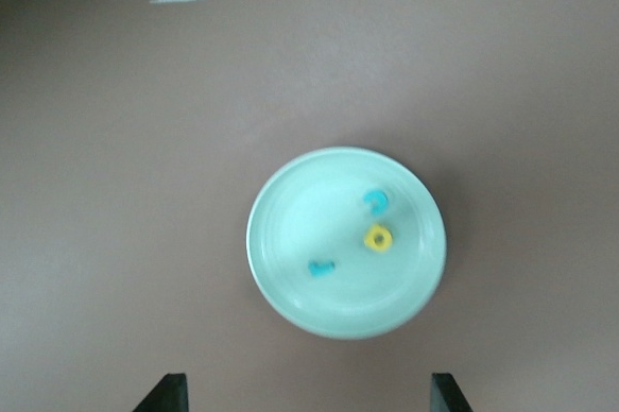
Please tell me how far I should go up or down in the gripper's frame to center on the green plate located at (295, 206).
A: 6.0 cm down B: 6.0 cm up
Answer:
B
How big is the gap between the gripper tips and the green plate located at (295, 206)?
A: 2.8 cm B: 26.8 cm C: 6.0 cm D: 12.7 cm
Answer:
B
